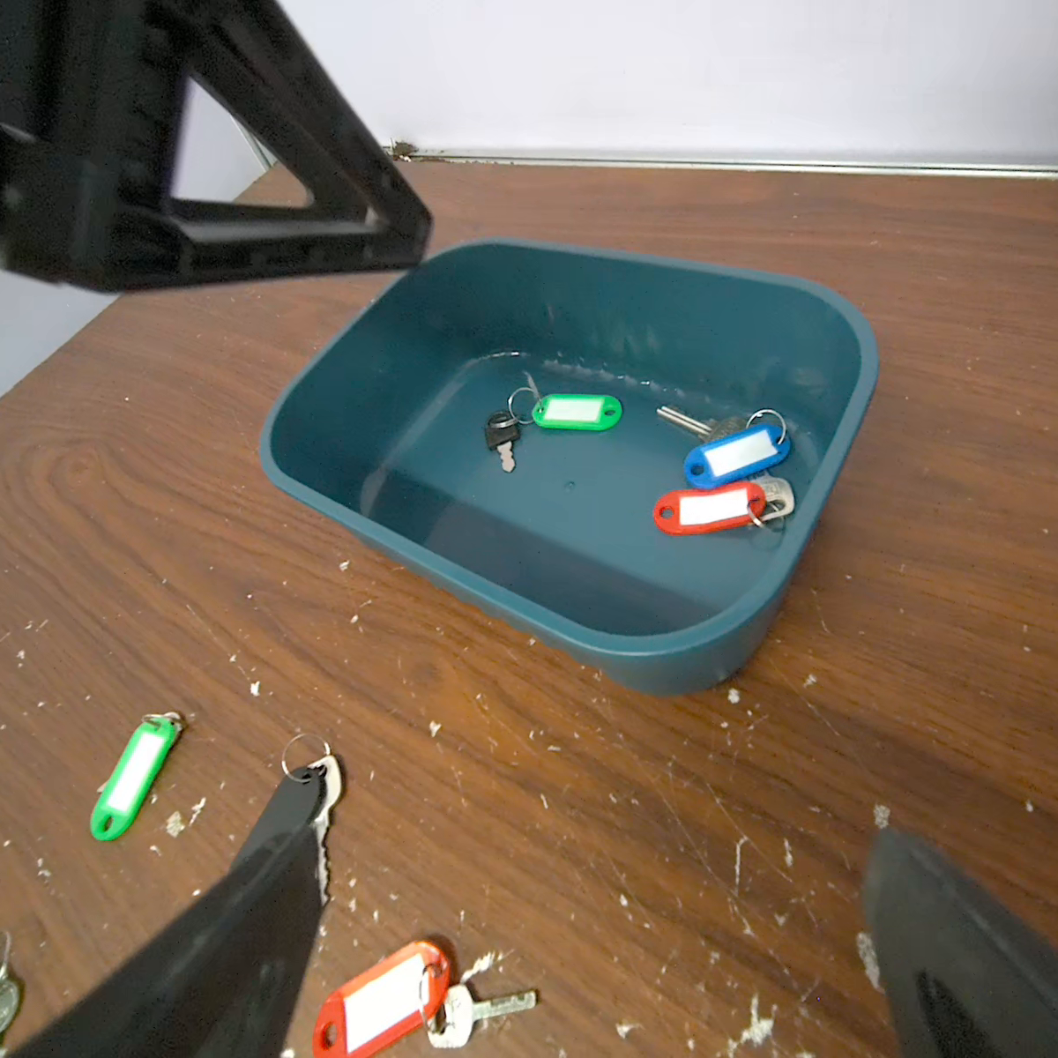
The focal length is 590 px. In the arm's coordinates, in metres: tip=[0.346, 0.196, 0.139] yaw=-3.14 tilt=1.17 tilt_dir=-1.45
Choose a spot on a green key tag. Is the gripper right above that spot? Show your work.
Green key tag: at (156, 736)
Spot straight below the gripper: (667, 961)
Error right in the image ≈ -0.231 m
Error up in the image ≈ 0.083 m
Image right, in the arm's axes = (cos(yaw), sin(yaw)) = (cos(-3.14), sin(-3.14)) = (-1.000, -0.002)
Image up, in the arm's axes = (-sin(yaw), cos(yaw)) = (0.002, -1.000)
Move = error right × image right + error up × image up = -0.231 × (-1.000, -0.002) + 0.083 × (0.002, -1.000) = (0.231, -0.083) m
Target = tip + move = (0.346, 0.196) + (0.231, -0.083) = (0.577, 0.113) m
Length of the move = √(0.231² + (-0.083)²) = 0.245 m
Lined up (within 0.02 m)? 0.245 ≥ 0.02, so no
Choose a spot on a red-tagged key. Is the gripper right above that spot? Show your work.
Red-tagged key: at (691, 512)
Spot straight below the gripper: (667, 961)
Error right in the image ≈ 0.028 m
Error up in the image ≈ 0.153 m
Image right, in the arm's axes = (cos(yaw), sin(yaw)) = (cos(-3.14), sin(-3.14)) = (-1.000, -0.002)
Image up, in the arm's axes = (-sin(yaw), cos(yaw)) = (0.002, -1.000)
Move = error right × image right + error up × image up = 0.028 × (-1.000, -0.002) + 0.153 × (0.002, -1.000) = (-0.028, -0.153) m
Target = tip + move = (0.346, 0.196) + (-0.028, -0.153) = (0.318, 0.043) m
Length of the move = √((-0.028)² + (-0.153)²) = 0.156 m
Lined up (within 0.02 m)? 0.156 ≥ 0.02, so no
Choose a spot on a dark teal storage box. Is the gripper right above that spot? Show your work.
Dark teal storage box: at (544, 541)
Spot straight below the gripper: (667, 961)
Error right in the image ≈ -0.042 m
Error up in the image ≈ 0.156 m
Image right, in the arm's axes = (cos(yaw), sin(yaw)) = (cos(-3.14), sin(-3.14)) = (-1.000, -0.002)
Image up, in the arm's axes = (-sin(yaw), cos(yaw)) = (0.002, -1.000)
Move = error right × image right + error up × image up = -0.042 × (-1.000, -0.002) + 0.156 × (0.002, -1.000) = (0.042, -0.156) m
Target = tip + move = (0.346, 0.196) + (0.042, -0.156) = (0.388, 0.040) m
Length of the move = √(0.042² + (-0.156)²) = 0.162 m
Lined up (within 0.02 m)? 0.162 ≥ 0.02, so no
